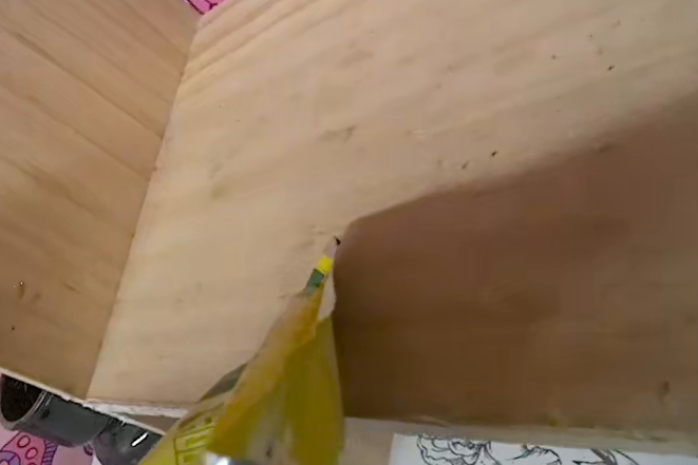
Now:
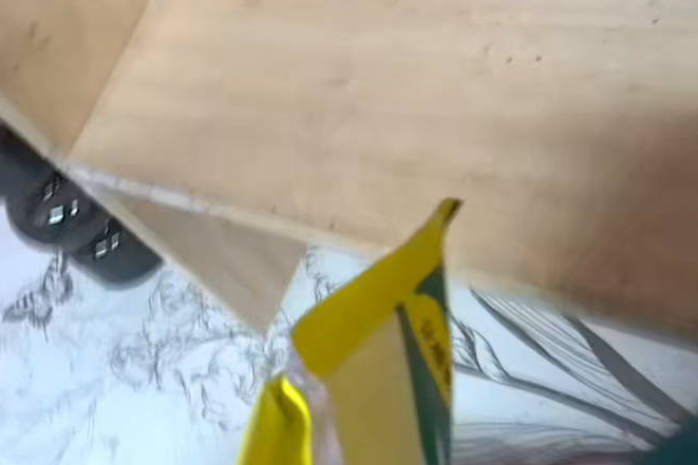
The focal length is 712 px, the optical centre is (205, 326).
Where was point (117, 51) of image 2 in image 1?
[112, 280]
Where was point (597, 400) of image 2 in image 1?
out of view
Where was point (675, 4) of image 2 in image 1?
[627, 42]
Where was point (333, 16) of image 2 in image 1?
[289, 181]
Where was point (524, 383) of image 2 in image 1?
out of view
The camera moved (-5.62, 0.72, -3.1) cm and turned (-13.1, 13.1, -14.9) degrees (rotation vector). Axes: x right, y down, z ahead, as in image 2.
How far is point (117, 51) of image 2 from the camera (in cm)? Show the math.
Same point in image 1: (112, 280)
Lens distortion: small, but non-square pixels can throw off triangulation
Estimated depth ≈ 32.1 cm
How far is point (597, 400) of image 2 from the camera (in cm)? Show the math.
Same point in image 1: out of view, so can't triangulate
Estimated depth ≈ 37.7 cm
